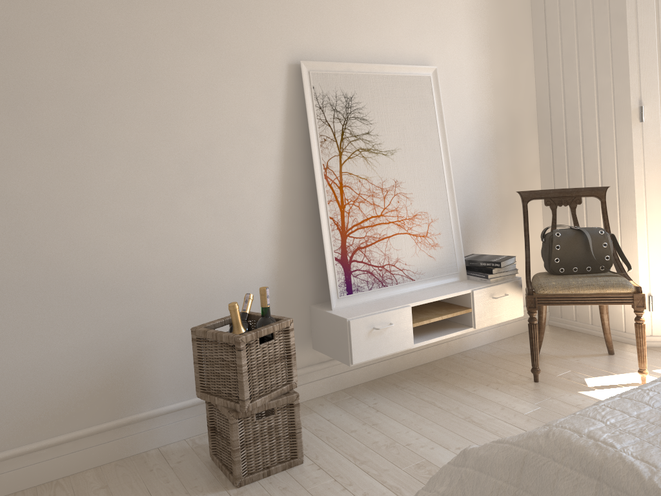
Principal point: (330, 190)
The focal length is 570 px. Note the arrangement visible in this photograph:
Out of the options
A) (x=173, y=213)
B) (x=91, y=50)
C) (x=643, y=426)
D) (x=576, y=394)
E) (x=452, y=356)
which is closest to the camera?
(x=643, y=426)

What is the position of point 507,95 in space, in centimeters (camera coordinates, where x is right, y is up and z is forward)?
(107, 58, 345)

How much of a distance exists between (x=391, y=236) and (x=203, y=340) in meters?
1.11

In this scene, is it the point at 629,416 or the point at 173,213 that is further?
the point at 173,213

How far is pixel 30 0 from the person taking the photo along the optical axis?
2113 mm

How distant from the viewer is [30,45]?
211 centimetres

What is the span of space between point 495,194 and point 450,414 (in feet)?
4.62

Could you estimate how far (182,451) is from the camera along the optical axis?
2.30 metres

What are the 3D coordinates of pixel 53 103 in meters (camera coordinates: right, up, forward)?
(-1.05, 0.33, 2.15)

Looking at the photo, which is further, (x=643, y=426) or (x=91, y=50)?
(x=91, y=50)

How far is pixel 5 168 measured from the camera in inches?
81.5

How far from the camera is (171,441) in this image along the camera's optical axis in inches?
93.4

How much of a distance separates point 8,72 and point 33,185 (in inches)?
16.4

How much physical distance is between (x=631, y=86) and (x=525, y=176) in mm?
783

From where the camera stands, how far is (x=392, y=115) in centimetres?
293

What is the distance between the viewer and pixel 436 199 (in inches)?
119

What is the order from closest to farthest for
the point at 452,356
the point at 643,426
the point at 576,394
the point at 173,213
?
the point at 643,426
the point at 173,213
the point at 576,394
the point at 452,356

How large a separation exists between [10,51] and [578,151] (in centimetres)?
294

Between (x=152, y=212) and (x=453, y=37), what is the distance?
193 centimetres

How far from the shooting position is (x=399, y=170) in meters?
2.91

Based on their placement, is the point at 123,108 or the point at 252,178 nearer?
the point at 123,108

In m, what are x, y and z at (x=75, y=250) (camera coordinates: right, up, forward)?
(-0.98, -0.23, 2.19)

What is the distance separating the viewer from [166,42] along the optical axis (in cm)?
238
